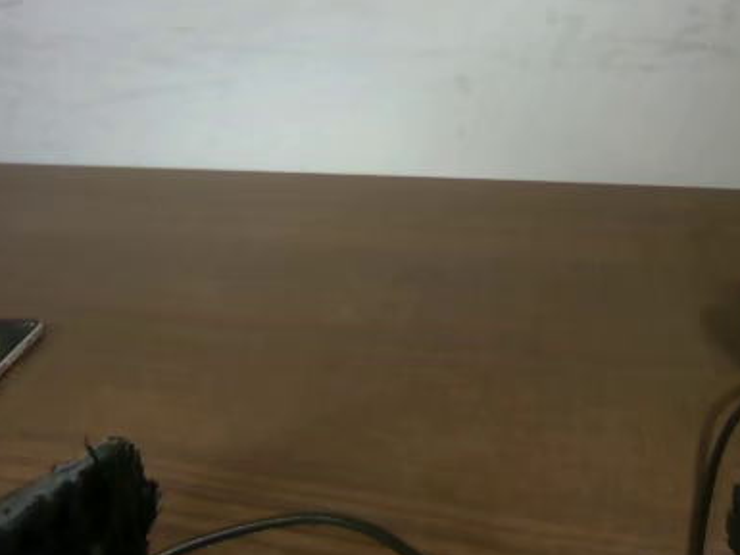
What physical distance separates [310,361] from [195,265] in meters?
0.167

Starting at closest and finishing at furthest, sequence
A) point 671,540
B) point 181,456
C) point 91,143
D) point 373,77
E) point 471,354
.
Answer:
1. point 671,540
2. point 181,456
3. point 471,354
4. point 373,77
5. point 91,143

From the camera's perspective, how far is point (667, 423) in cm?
32.1

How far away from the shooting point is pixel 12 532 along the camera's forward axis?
0.073 m

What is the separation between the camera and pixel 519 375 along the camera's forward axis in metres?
0.366

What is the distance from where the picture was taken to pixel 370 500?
30.5cm

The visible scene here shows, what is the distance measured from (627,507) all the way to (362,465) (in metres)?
0.130

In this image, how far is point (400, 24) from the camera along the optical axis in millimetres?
568

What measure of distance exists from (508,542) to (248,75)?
0.511m

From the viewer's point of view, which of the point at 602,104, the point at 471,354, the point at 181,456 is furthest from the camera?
the point at 602,104

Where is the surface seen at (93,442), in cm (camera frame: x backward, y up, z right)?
(-35.8, -8.8, -14.6)

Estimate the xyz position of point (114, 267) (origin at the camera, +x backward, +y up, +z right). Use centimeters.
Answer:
(-52.3, 0.8, -20.0)

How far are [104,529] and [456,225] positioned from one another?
0.468 meters

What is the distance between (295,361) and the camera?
399 mm

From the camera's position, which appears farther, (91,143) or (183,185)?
(91,143)

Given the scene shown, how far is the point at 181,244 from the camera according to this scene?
0.550 m

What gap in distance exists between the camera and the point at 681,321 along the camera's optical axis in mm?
393

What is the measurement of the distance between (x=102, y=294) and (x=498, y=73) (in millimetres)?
384

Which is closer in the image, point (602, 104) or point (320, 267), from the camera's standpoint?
point (320, 267)

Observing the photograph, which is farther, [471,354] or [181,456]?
[471,354]

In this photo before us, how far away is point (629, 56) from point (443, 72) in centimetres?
17.2

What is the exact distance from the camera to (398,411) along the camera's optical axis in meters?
0.353

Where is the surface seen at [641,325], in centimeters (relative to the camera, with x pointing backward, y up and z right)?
(-39.6, -3.2, 17.9)
